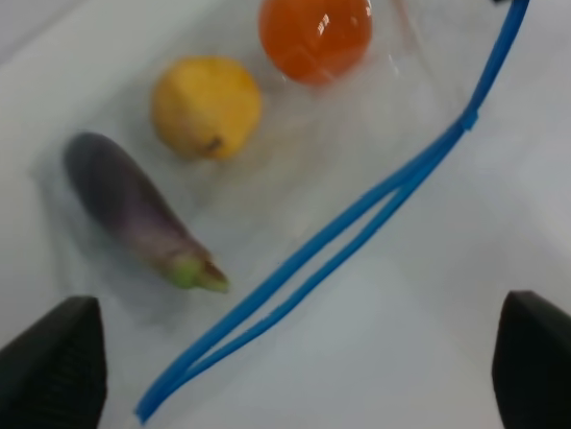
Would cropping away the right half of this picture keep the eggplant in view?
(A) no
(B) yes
B
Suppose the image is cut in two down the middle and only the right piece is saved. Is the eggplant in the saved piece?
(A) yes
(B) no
B
